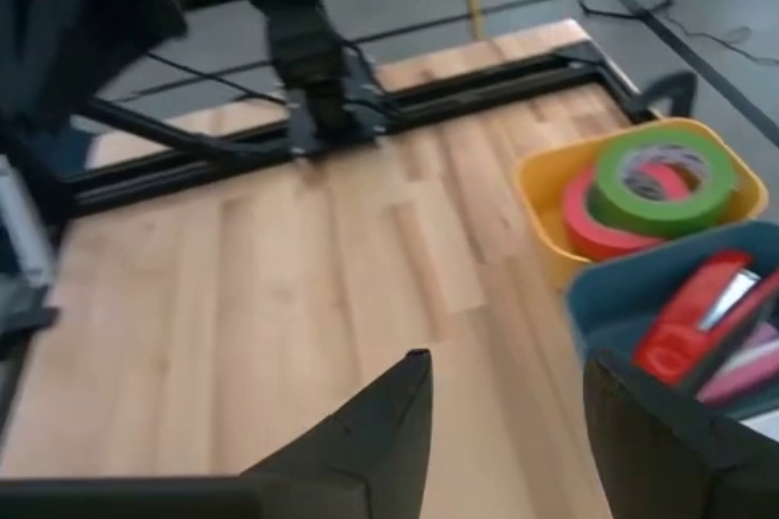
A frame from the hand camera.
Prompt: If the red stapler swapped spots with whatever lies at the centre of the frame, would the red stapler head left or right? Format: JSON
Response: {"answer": "left"}

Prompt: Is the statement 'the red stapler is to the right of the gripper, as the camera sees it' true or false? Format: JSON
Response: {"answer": "true"}

